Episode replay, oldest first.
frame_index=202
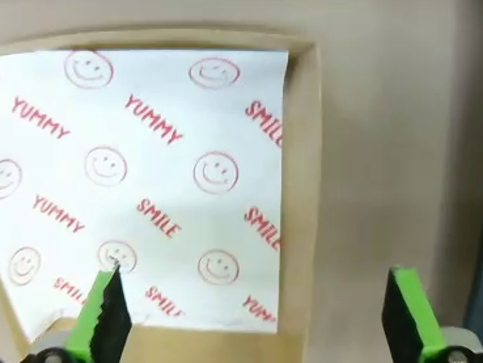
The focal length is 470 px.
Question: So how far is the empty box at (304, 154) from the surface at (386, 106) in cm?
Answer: Around 3.7 cm

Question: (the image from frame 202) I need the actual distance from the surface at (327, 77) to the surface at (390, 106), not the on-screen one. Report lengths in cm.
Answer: Around 2.7 cm

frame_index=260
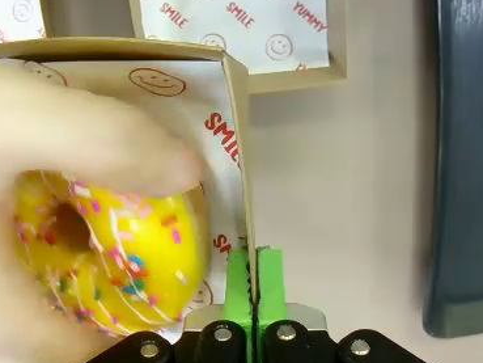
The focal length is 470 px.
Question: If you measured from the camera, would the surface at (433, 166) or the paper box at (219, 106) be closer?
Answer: The paper box at (219, 106)

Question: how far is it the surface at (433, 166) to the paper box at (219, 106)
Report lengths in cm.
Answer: Around 23.8 cm

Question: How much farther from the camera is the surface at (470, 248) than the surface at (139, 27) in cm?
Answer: Around 7.3 cm

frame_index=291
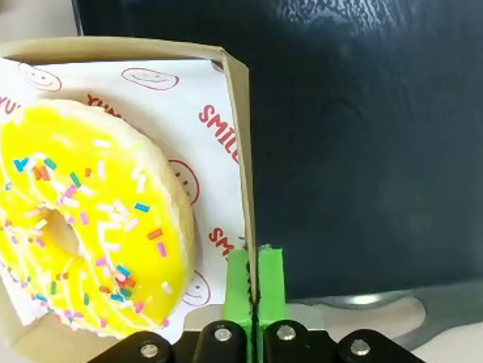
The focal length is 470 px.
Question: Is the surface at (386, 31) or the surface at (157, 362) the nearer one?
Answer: The surface at (157, 362)

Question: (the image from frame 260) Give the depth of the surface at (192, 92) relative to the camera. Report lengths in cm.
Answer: Around 14.0 cm

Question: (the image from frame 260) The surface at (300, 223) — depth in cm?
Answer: Around 37.1 cm

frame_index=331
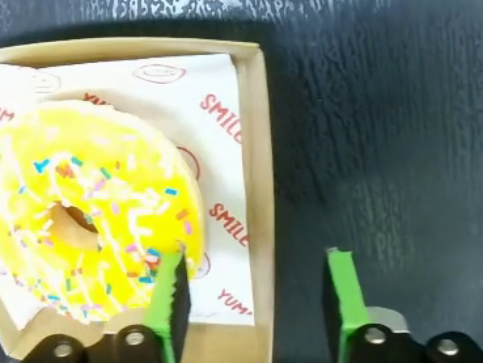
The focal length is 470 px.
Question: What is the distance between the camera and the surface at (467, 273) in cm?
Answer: Around 19.4 cm

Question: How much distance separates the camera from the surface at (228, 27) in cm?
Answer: Around 15.9 cm

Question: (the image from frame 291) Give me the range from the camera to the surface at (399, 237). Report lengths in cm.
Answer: Around 29.5 cm

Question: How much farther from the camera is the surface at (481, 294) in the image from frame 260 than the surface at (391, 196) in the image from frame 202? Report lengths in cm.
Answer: 19.5 cm

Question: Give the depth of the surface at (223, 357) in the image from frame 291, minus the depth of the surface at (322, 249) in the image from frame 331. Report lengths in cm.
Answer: -10.0 cm

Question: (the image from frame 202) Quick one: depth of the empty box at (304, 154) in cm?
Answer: Around 18.5 cm

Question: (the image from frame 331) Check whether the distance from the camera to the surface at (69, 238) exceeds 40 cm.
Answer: No

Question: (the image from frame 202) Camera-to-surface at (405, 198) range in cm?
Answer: Around 18.8 cm

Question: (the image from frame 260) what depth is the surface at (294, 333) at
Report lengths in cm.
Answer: Around 10.3 cm

